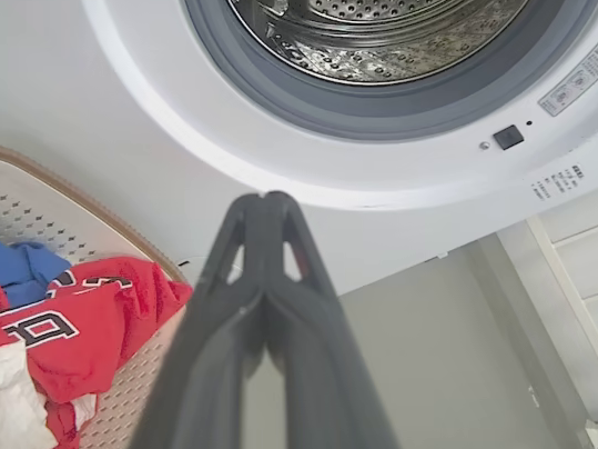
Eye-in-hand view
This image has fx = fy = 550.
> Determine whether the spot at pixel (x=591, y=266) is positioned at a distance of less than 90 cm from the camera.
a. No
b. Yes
a
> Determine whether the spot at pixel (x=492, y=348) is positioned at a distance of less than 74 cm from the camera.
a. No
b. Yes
a
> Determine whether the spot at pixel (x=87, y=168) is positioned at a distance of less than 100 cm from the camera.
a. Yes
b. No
a
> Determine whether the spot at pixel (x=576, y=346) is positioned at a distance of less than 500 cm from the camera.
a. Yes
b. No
a
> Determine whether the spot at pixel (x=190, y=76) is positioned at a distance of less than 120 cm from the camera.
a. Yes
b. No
a
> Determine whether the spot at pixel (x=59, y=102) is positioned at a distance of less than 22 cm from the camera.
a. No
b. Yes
a
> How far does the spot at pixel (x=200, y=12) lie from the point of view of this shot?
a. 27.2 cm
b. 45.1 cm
b
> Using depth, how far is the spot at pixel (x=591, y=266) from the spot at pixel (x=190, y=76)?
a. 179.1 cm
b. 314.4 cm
a
